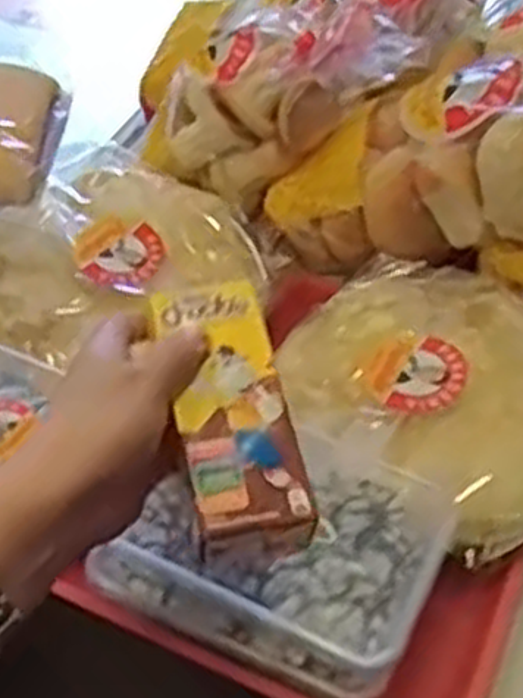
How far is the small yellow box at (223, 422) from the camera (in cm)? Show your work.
Opposite edges: (202, 288), (261, 565)
Real size ≈ 13.6 cm
Size in pixels = √((261 - 202)² + (565 - 288)²) = 283 px
Focal length ≈ 1090 px
Distance from the camera = focal length × real size / size in pixels = 1090 × 13.6 / 283 = 52.4 cm
